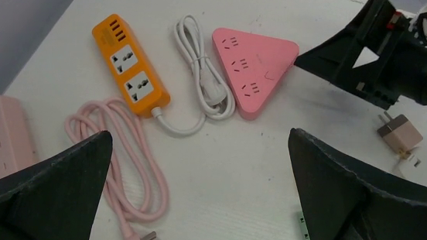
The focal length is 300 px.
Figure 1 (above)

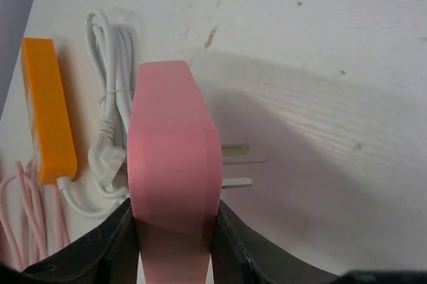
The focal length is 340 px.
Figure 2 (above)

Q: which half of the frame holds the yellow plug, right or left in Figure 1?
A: left
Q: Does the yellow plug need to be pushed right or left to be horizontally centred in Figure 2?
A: right
